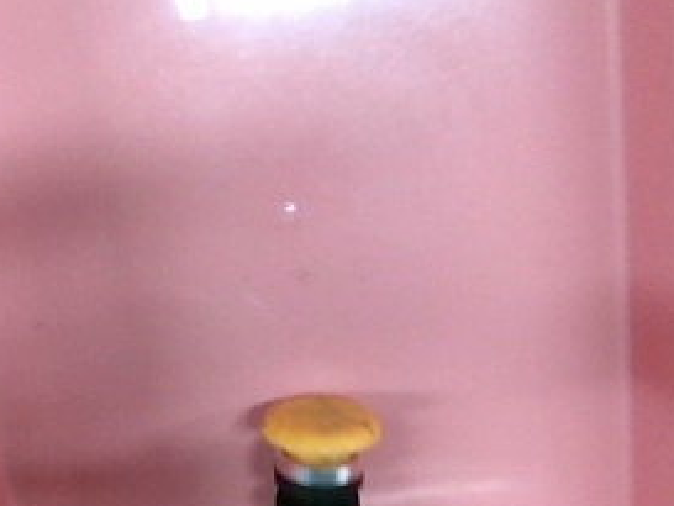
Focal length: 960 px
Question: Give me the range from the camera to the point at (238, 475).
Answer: Depth: 331 millimeters.

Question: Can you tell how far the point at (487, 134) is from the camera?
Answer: I'd say 314 millimeters.

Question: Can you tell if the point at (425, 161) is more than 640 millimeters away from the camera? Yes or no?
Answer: No.

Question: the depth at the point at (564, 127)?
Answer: Depth: 316 millimeters.

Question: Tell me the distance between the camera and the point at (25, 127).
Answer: Looks like 298 millimeters.

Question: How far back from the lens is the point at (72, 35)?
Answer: About 294 millimeters.

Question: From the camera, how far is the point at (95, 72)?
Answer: Maybe 297 millimeters.

